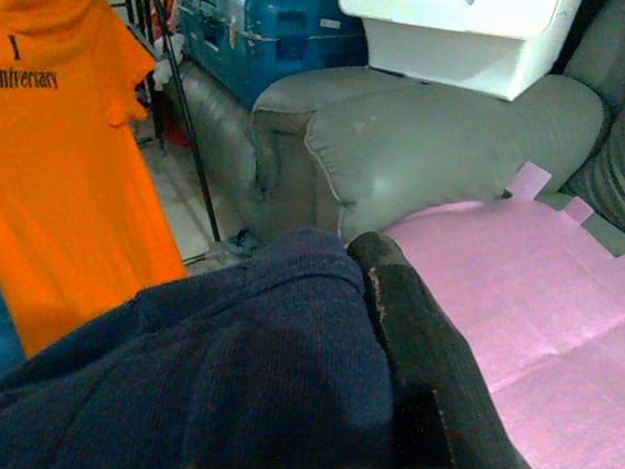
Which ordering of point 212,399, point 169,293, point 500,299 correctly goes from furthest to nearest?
point 500,299
point 169,293
point 212,399

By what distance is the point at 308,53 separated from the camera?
3.005 ft

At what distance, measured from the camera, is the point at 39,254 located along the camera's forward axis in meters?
0.544

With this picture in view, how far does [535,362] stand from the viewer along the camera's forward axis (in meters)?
0.511

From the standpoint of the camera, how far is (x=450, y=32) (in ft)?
2.383

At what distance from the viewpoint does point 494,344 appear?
519mm

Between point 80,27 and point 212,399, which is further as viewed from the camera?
point 80,27

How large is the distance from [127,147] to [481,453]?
2.374 ft

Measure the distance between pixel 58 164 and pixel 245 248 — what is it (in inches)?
26.53

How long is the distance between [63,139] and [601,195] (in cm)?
87.3

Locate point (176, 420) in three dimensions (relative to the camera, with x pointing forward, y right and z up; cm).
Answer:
(6.4, -2.0, -2.8)

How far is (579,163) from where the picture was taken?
0.824 m

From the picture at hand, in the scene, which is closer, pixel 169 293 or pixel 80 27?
pixel 169 293

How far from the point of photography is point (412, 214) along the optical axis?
0.690 metres

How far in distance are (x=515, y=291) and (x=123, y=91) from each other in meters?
0.646

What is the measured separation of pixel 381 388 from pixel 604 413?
545mm

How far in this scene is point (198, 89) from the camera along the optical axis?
117.9 cm

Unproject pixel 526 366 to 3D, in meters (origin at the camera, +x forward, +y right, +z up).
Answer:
(0.506, 0.248, -0.154)

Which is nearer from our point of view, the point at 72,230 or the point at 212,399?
the point at 212,399

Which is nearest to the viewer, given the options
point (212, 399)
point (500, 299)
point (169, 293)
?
point (212, 399)

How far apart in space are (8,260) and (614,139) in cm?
97.0

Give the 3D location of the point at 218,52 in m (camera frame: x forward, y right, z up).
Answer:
(1.064, -0.232, 0.450)

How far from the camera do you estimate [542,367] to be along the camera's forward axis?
50.8cm
